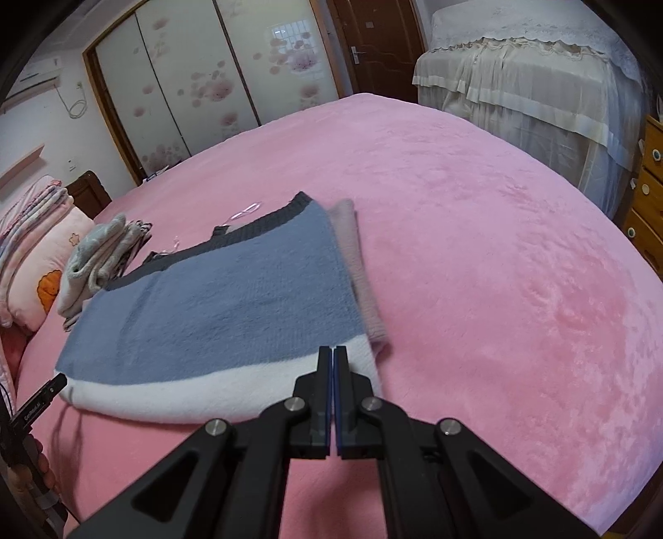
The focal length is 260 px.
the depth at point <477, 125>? Maybe 0.880m.
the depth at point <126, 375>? Maybe 0.164m.
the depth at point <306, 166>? Maybe 0.416m.
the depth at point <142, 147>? Maybe 1.653m.
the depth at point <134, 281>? Maybe 0.285m.
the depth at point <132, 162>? Maybe 1.695m.
